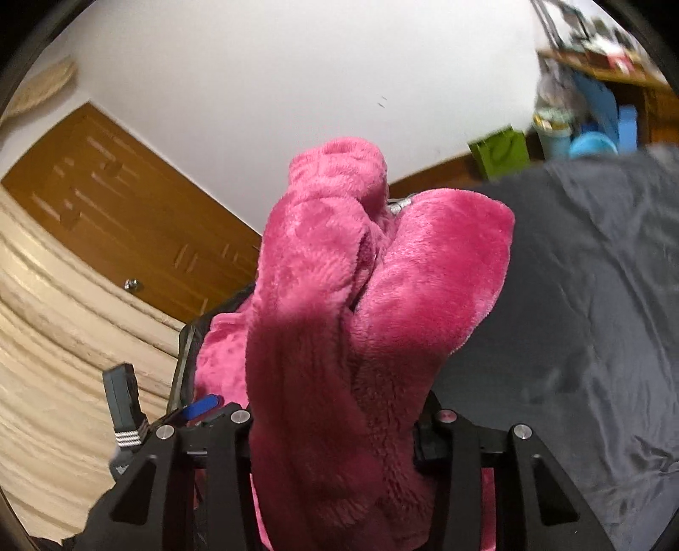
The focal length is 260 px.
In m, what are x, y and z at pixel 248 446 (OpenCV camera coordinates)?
(-0.029, 0.047, 0.068)

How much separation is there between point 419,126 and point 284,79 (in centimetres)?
70.7

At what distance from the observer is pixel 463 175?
120.2 centimetres

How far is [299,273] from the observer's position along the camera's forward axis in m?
0.080

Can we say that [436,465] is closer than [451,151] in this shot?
Yes

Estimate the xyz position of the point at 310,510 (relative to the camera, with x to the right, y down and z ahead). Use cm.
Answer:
(-0.9, 6.6, 6.0)

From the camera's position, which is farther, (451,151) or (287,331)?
(451,151)

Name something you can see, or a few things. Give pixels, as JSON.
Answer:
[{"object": "dark grey bedcover", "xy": [594, 297]}, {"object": "brown wooden door", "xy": [127, 212]}]

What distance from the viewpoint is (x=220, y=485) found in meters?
0.045

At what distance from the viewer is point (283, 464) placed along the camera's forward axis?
6.5 centimetres

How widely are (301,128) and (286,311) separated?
4.493ft

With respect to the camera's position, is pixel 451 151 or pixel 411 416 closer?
pixel 411 416

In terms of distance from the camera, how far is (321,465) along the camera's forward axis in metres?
0.065

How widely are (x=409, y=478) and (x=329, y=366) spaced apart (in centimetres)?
4.5

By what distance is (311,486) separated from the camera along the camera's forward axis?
6.3 centimetres

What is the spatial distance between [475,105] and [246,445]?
1474mm

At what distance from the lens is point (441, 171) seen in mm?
1250

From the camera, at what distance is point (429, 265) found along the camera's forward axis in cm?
8.1
